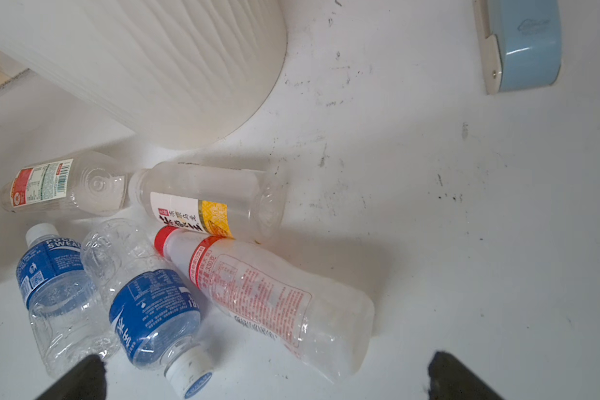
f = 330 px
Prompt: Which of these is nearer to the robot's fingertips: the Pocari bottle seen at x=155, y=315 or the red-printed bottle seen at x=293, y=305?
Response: red-printed bottle

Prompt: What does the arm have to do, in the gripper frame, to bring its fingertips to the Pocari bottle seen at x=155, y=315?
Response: 8.4 cm left; 10.6 cm down; 11.9 cm forward

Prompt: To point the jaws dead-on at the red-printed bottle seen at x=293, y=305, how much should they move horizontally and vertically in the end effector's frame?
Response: 1.8 cm right; 6.9 cm down

